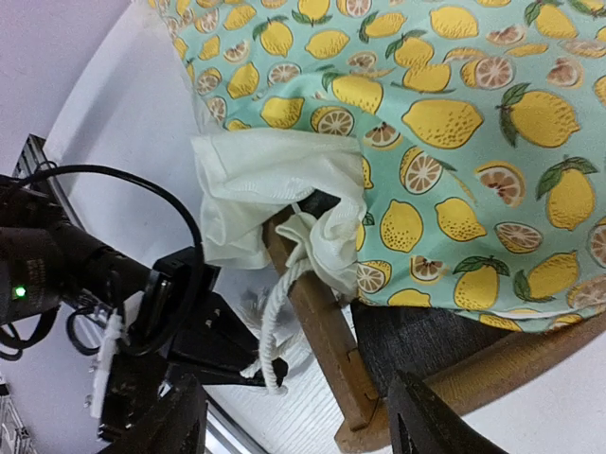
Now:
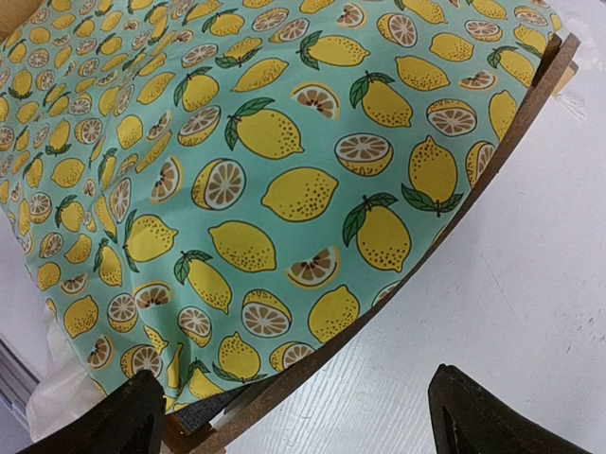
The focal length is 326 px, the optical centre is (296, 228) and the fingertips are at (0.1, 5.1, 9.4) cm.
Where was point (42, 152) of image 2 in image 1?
[285, 16]
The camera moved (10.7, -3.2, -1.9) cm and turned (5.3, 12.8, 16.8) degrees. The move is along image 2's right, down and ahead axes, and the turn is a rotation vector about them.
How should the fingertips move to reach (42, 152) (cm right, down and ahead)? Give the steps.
Same point in image 1: (285, 16)
Lens distortion: too large to triangulate
Depth by eye ≈ 18.0 cm
Right of the camera ≈ -18.3 cm
Down from the camera ≈ -5.4 cm
From the fingertips = (right, down, depth) - fingertips = (-18.3, -5.4, 18.0) - (0.1, 5.1, 9.4) = (-18.4, -10.5, 8.6) cm
Between the fingers? no
